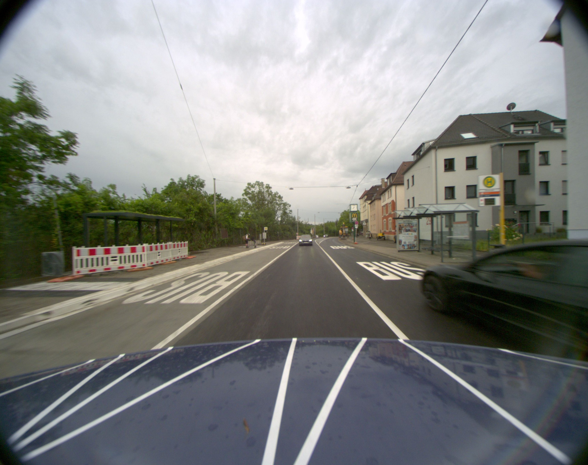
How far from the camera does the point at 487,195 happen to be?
757cm

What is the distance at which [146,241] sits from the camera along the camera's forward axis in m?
14.0

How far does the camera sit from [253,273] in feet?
29.2

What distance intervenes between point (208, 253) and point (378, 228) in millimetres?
45298

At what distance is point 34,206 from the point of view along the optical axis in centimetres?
911

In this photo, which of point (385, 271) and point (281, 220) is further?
point (281, 220)

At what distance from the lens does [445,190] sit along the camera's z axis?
20.9 metres

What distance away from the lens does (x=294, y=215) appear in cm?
6967

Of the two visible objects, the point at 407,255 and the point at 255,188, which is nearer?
the point at 407,255

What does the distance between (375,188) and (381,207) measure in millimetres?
22765

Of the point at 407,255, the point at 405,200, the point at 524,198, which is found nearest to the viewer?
the point at 407,255

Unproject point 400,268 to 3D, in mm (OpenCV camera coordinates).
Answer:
(4689, 1513, 9197)

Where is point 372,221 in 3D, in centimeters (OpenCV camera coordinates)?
(2224, -398, 5953)

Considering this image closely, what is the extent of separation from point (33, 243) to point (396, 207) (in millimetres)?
39435

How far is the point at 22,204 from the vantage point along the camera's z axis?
8391mm

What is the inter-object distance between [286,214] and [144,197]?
4489 cm

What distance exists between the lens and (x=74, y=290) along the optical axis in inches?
244

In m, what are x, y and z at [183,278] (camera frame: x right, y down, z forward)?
(-4.50, 1.76, 8.31)

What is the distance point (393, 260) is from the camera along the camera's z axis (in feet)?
37.8

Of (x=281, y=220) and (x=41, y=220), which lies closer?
(x=41, y=220)

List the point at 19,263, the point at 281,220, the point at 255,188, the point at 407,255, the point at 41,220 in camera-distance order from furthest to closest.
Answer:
the point at 281,220 → the point at 255,188 → the point at 407,255 → the point at 41,220 → the point at 19,263

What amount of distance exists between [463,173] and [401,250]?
14.0 metres

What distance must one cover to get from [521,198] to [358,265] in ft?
67.2
